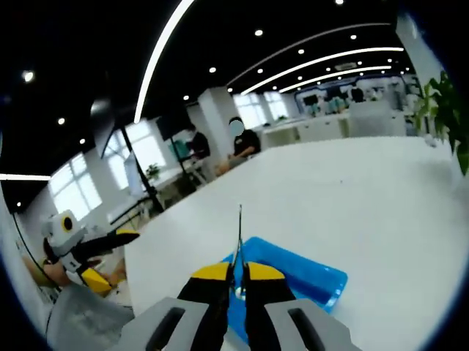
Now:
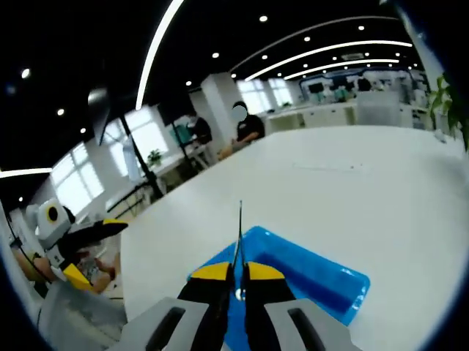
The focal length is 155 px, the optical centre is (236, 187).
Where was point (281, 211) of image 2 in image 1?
[275, 223]
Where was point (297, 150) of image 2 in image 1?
[291, 165]
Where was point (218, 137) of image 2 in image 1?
[215, 152]
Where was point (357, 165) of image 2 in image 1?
[347, 177]
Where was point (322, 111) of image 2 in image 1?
[317, 124]
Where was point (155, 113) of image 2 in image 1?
[154, 127]
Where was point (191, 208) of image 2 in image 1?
[192, 221]
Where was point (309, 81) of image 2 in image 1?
[304, 93]
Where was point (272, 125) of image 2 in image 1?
[267, 139]
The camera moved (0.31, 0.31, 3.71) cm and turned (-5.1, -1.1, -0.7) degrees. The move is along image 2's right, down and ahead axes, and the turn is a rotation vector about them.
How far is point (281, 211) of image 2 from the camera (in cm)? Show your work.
Match in image 1: (275, 223)
Lens distortion: small
Without the rotation = (275, 223) rotated by (5.1, 1.1, 0.7) degrees = (277, 209)
Shift in x = 277 - 281 = -4 px, too small to triangulate
Depth by eye ≈ 30.4 cm
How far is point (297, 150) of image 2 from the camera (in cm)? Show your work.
Match in image 1: (291, 165)
Lens distortion: too large to triangulate
Depth by eye ≈ 59.3 cm
